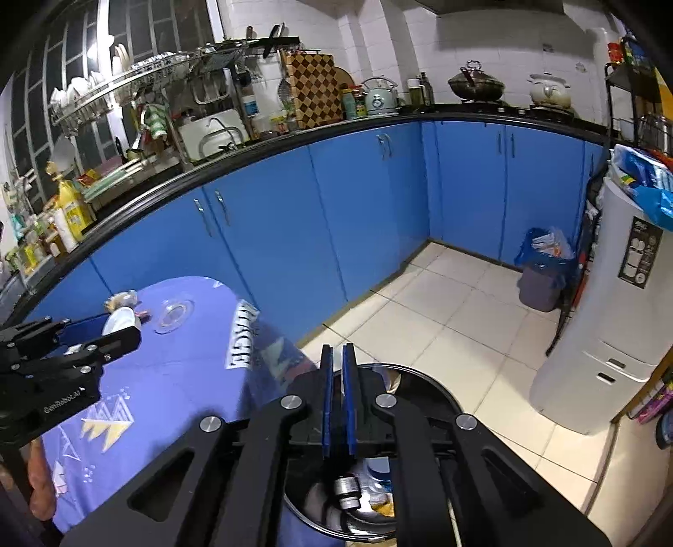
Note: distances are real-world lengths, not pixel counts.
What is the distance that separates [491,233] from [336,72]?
1207 mm

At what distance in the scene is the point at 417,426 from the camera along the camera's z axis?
2.54 inches

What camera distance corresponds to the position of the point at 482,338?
0.884m

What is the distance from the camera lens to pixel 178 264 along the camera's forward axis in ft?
2.027

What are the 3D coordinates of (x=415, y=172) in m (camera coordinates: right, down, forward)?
(0.395, -0.564, 1.166)

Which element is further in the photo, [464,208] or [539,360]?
[464,208]

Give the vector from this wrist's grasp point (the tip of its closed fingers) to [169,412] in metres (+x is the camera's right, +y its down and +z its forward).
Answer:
(-0.189, 0.107, 0.091)

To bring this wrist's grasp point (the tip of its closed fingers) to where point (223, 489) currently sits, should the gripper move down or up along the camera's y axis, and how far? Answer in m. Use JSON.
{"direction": "down", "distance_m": 0.021}

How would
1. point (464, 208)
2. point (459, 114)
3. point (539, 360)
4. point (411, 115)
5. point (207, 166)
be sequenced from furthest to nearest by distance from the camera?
point (464, 208) > point (411, 115) > point (459, 114) > point (539, 360) > point (207, 166)

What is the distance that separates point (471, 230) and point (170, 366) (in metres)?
1.394

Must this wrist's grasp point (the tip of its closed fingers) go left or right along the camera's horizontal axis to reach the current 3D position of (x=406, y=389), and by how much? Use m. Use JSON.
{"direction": "right", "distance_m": 0.089}

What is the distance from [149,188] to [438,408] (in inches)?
49.30

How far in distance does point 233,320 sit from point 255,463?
1.011 ft

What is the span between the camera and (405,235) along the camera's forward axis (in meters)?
1.268

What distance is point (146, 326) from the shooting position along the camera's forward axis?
36.7 cm

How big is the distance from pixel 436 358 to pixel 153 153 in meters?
1.441

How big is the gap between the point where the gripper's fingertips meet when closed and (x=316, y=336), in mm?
986

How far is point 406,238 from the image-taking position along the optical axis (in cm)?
129.0

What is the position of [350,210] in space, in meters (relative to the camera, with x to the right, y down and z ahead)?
(0.055, -0.290, 0.976)

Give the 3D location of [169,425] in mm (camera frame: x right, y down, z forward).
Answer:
(-181, 152, 206)

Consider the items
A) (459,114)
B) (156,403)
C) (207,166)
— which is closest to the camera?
(156,403)

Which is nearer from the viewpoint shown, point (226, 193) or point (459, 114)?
point (226, 193)

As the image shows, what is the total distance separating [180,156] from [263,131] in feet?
1.388

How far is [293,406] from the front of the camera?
7.4 centimetres

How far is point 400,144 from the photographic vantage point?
102.6cm

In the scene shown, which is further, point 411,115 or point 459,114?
point 411,115

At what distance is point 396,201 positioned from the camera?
1142 millimetres
